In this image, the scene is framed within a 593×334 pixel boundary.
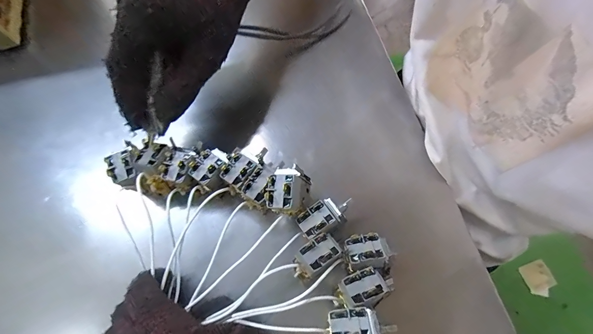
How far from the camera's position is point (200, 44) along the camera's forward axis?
25.5cm

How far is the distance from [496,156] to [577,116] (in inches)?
3.53

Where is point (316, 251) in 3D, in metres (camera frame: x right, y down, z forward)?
(0.016, 0.068, 0.242)

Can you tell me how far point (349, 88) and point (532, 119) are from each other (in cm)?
24.8

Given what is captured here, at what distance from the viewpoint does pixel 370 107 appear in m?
0.449

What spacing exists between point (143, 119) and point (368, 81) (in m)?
0.309

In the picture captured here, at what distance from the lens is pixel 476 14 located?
0.256 metres

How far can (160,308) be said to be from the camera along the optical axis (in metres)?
0.225

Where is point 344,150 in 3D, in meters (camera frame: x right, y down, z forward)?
(0.073, -0.025, 0.457)

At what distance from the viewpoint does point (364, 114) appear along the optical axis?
45.0cm

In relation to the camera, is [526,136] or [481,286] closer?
[526,136]

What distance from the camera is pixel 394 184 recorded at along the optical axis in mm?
451

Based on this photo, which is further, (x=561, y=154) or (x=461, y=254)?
(x=461, y=254)

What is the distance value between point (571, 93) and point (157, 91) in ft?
0.997

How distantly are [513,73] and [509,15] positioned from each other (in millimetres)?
42

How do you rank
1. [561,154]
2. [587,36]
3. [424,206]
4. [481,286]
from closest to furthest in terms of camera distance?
[587,36], [561,154], [481,286], [424,206]

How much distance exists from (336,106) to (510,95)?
0.753 feet

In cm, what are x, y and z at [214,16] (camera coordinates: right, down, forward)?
(-6.9, -12.8, 25.3)

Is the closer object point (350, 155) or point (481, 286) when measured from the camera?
point (481, 286)

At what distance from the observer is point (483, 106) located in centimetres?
26.6

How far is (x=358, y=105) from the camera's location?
1.464 ft

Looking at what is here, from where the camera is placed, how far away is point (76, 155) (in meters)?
0.571

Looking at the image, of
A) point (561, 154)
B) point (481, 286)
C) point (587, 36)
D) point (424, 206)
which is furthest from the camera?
point (424, 206)
